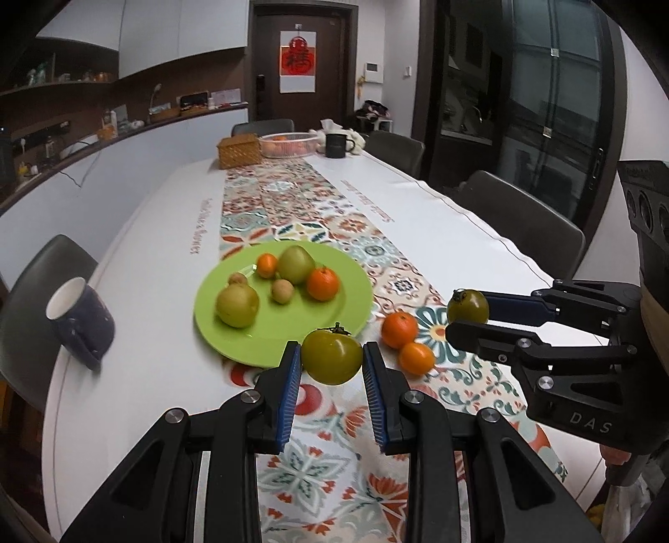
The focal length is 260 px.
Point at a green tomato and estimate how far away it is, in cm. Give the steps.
Pixel: (331, 358)
Edges: (310, 333), (351, 378)
Span in pixels = √((351 - 310)² + (378 - 333)²) = 61 px
Actual span ≈ 2.9 cm
Distance from the camera = focal length × actual span / span in pixels = 260 × 2.9 / 61 = 12.4 cm
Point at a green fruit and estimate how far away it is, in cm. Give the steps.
Pixel: (296, 264)
Edges: (284, 279), (305, 250)
Span in pixels = √((305 - 284)² + (279 - 250)²) = 36 px
Actual span ≈ 4.4 cm
Distance from the camera = focal length × actual span / span in pixels = 260 × 4.4 / 36 = 31.8 cm
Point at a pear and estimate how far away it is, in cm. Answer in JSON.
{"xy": [236, 304], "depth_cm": 25.4}
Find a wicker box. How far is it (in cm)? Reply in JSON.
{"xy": [239, 151], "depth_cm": 80.4}
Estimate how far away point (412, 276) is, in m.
0.369
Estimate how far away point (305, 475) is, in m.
0.167
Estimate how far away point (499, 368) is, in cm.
24.3
